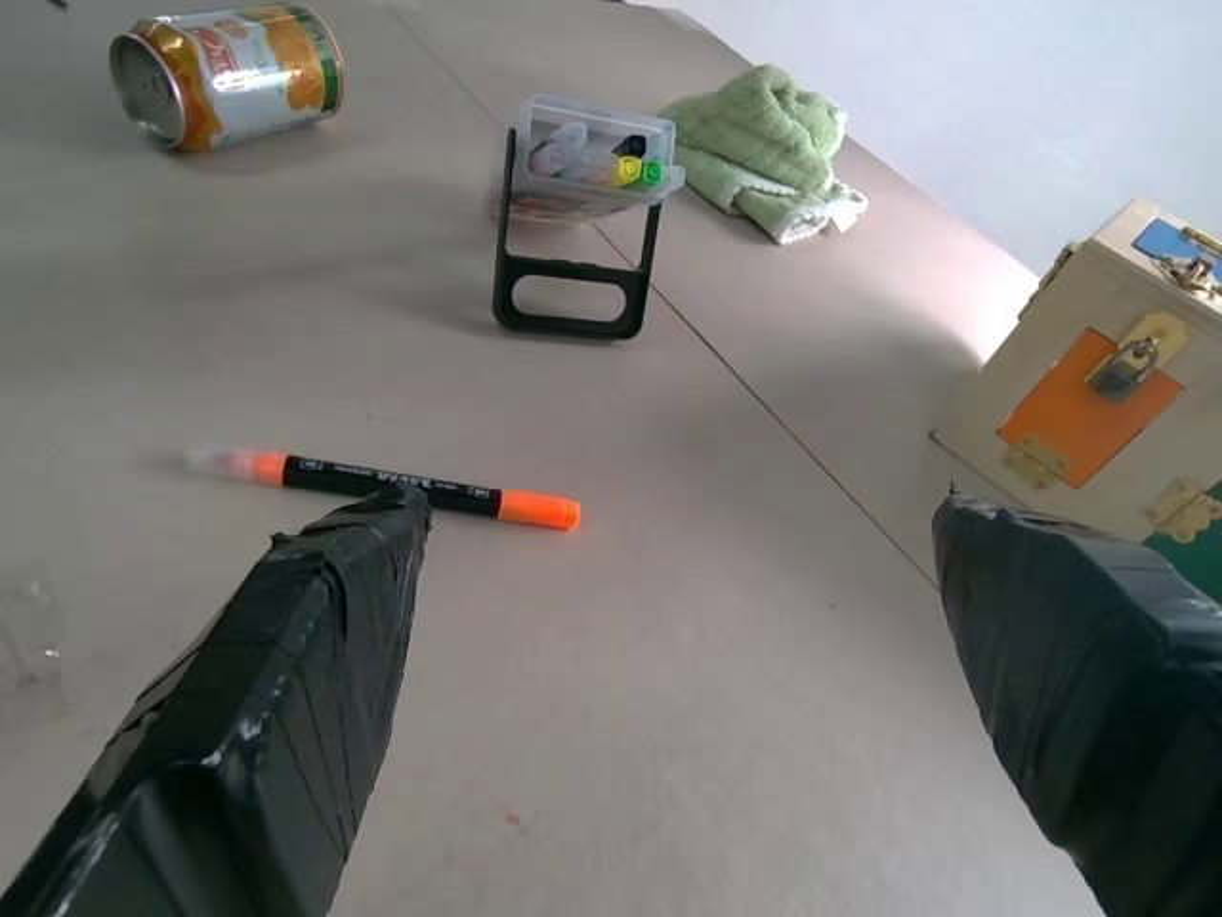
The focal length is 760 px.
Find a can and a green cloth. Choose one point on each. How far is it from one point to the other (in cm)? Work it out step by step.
Can: at (226, 75), depth ≈ 35.9 cm
Green cloth: at (760, 140), depth ≈ 50.1 cm
Offset in the image plane ≈ 28.9 cm
Depth offset = 50.1 - 35.9 = 14.2 cm
Total distance = sqrt(offset in the image plane^2 + depth offset^2) = sqrt(28.9^2 + 14.2^2) = 32.2 cm
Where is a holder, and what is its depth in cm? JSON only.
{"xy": [583, 213], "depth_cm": 38.4}
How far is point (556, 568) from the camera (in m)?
0.258
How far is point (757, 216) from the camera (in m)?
0.500
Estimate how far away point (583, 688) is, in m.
0.231
